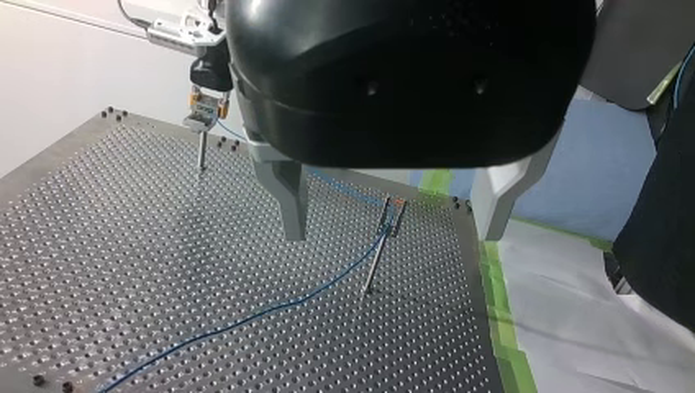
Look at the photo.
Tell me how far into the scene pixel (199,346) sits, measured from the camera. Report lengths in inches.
Roughly 23.6 inches.
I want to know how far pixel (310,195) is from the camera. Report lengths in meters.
The depth is 0.969 meters.
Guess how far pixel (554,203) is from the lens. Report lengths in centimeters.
I'd estimate 125.5 centimeters.
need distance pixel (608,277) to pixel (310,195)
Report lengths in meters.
Roughly 0.652 meters.
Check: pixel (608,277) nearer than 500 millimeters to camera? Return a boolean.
false
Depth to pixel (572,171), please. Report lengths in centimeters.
It's roughly 131.3 centimeters from the lens.
